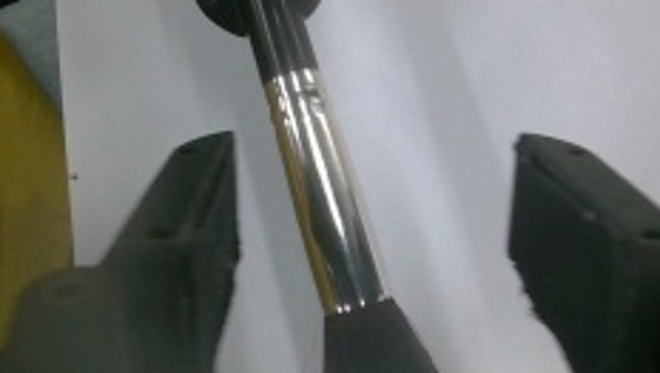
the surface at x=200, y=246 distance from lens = 7.6 cm
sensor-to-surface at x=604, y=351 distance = 7.6 cm
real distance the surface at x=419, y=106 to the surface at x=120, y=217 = 9.5 cm
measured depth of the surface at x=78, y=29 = 20.2 cm
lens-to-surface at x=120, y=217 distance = 18.6 cm
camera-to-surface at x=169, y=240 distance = 7.3 cm
